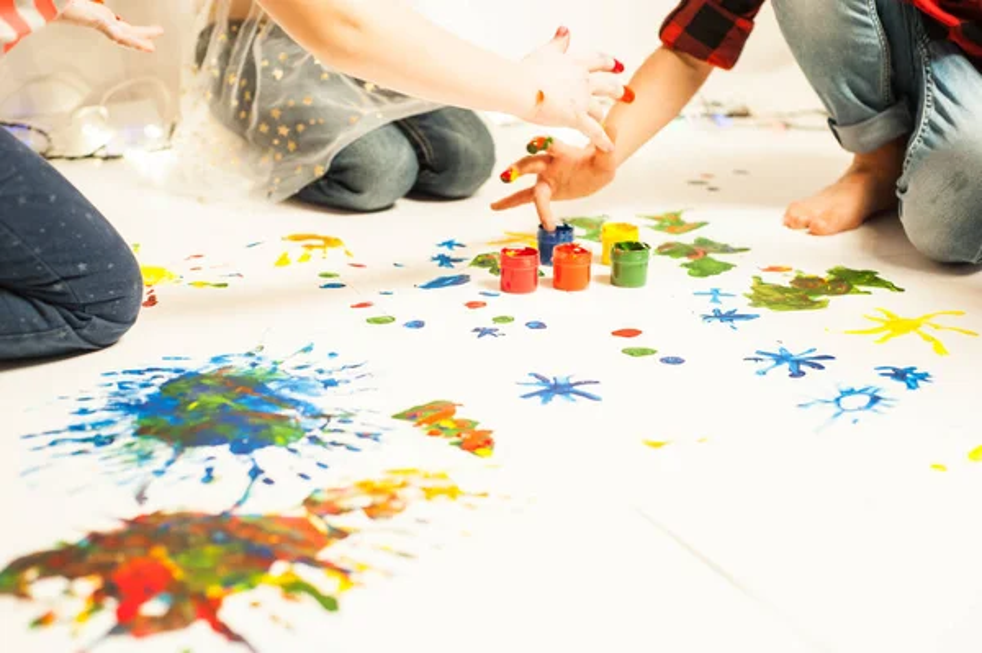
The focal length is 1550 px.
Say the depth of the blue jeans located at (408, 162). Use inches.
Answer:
about 70.5 inches
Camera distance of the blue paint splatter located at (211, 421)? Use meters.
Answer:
about 1.199 meters
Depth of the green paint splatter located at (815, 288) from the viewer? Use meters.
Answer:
about 1.457 meters
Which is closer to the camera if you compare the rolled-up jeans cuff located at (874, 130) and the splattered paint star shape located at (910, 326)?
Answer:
the splattered paint star shape
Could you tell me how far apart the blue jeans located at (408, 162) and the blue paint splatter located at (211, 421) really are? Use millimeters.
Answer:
about 658 millimeters
